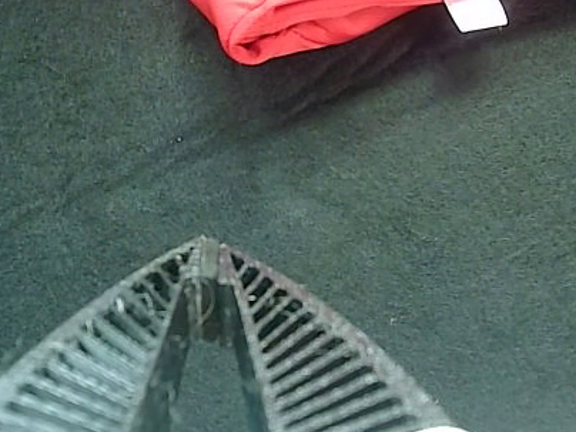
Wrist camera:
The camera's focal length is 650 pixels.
Input: How far does the spot at <29, 131> lie from the point of view of this shot? Round it.
Output: Around 9 inches.
Input: Straight-line distance, the spot at <535, 79> to the spot at <532, 360>? Round it.
Output: Around 3 inches, point to point.
Input: Distance of the spot at <157, 57> relative to the spot at <505, 44>? Round it.
Output: My estimate is 5 inches.
